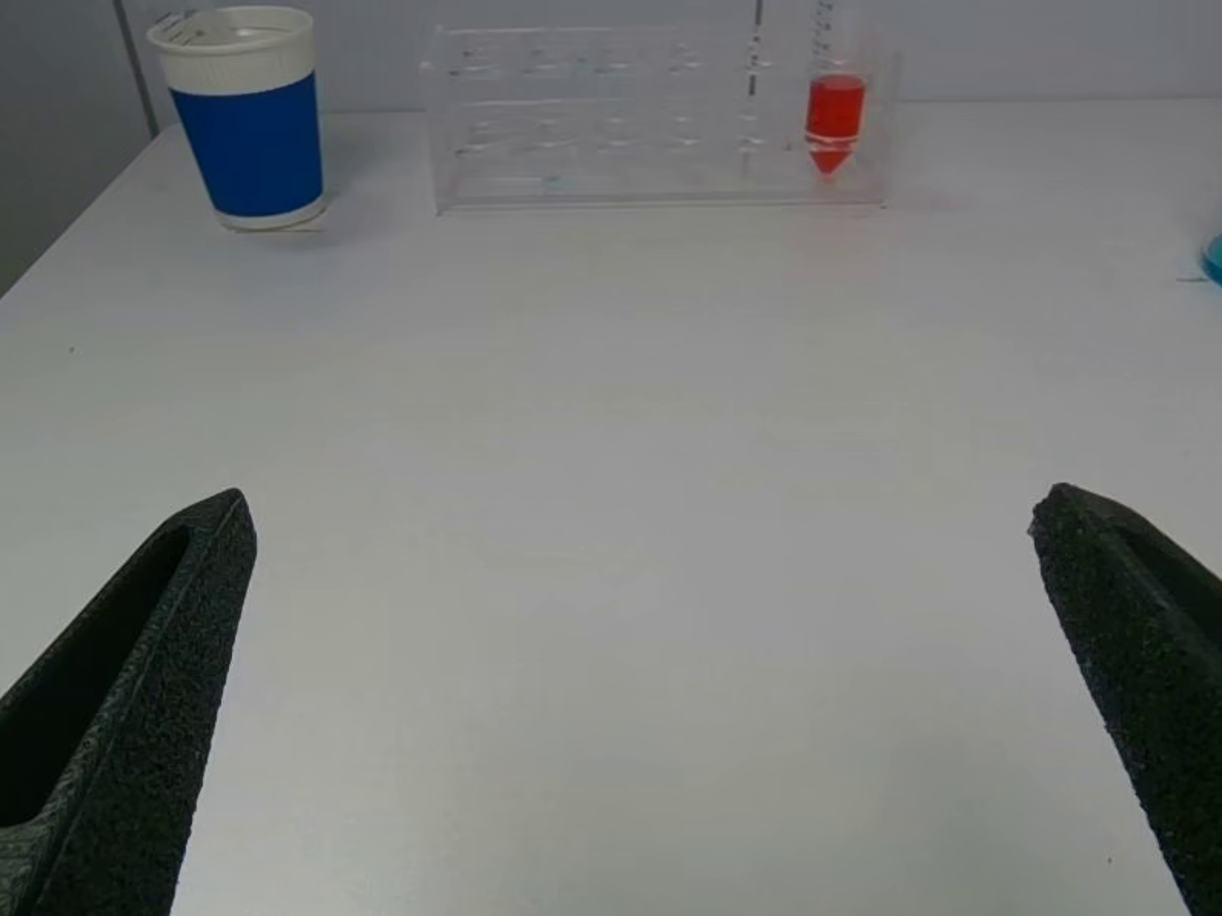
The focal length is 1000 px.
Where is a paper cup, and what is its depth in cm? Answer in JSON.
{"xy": [240, 79], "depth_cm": 46.1}
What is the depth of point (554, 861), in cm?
23.7
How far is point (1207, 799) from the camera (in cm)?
8.8
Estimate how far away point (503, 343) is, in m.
0.423
